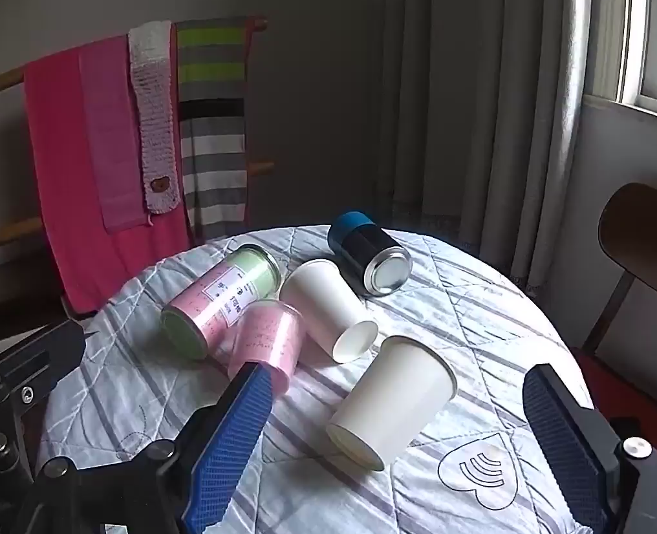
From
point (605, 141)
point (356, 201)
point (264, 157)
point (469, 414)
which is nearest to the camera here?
point (469, 414)

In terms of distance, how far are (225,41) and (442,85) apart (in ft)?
2.16

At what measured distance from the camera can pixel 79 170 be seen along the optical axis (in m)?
0.99

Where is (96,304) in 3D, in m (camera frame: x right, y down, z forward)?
(-0.765, 0.118, 1.144)

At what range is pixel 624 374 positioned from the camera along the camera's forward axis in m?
0.70

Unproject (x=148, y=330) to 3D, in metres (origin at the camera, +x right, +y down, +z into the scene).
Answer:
(-0.213, 0.072, 0.430)

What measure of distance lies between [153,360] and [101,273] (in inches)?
35.93

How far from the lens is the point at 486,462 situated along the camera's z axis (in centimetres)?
26.2

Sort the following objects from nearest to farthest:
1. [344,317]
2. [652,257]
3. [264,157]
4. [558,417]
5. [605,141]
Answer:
[558,417]
[344,317]
[652,257]
[605,141]
[264,157]

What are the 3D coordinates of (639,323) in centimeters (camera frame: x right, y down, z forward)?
(65.9, 12.5, 65.9)

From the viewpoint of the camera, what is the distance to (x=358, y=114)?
1.51m

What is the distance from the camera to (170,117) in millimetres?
1044

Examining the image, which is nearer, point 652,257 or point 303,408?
point 303,408

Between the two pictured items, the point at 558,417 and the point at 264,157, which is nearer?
the point at 558,417

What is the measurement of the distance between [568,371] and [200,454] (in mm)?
375

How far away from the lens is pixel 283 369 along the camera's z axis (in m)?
0.32

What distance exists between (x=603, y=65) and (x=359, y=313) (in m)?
0.79

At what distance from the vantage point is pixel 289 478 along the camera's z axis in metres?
0.27

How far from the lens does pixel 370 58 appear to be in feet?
4.64

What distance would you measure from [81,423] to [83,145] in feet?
3.15

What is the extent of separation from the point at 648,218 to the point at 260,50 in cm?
133.4

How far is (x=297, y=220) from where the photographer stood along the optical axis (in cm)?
160.8

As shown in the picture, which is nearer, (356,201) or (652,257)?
(652,257)
